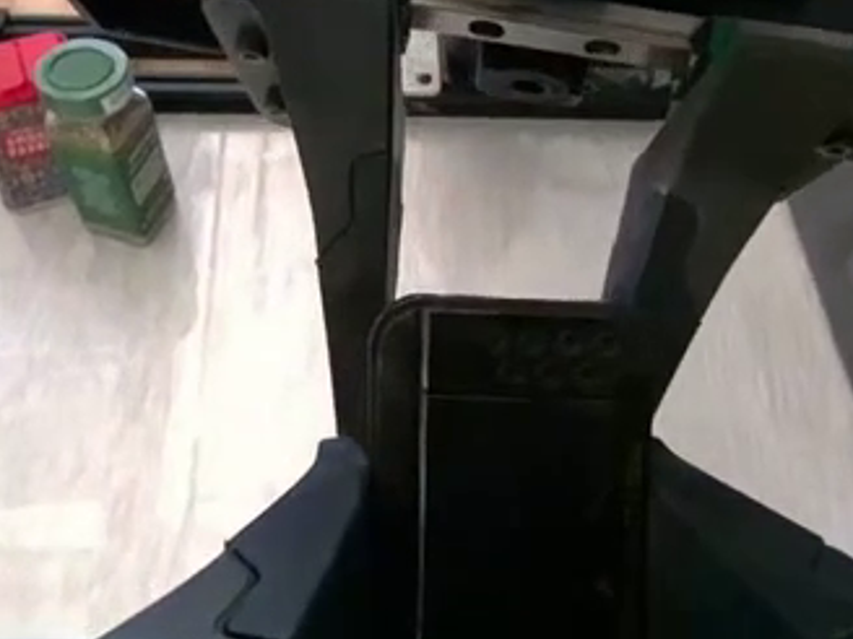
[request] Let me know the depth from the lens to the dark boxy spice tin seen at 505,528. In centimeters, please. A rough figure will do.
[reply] about 9 cm
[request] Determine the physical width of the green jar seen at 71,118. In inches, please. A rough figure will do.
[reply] about 2 in
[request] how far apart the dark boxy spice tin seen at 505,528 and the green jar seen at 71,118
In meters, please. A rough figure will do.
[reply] about 0.38 m
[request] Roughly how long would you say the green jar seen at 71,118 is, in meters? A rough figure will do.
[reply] about 0.11 m
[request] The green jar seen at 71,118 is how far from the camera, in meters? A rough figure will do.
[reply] about 0.40 m
